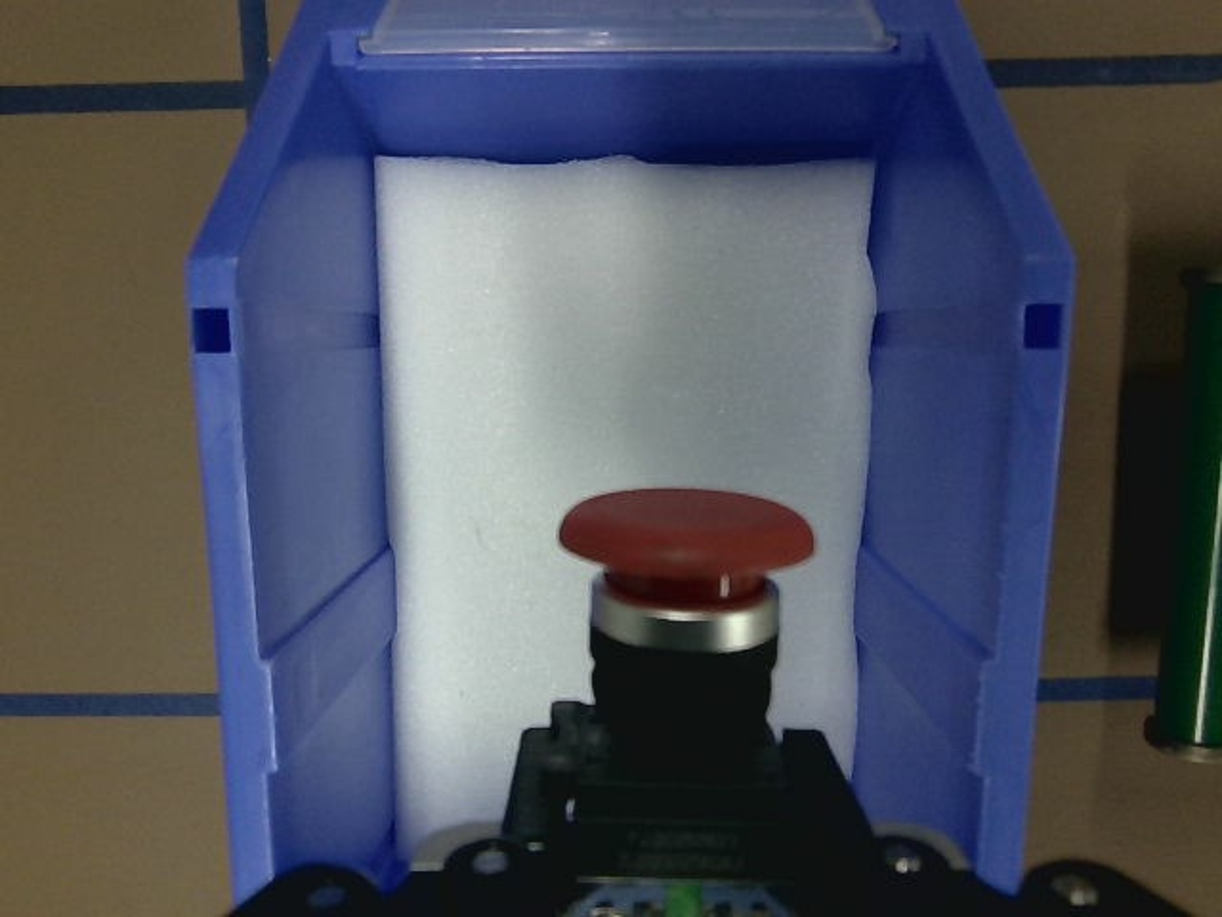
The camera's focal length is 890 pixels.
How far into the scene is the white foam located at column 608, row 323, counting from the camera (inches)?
12.2 in

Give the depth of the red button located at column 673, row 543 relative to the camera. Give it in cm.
14.3 cm

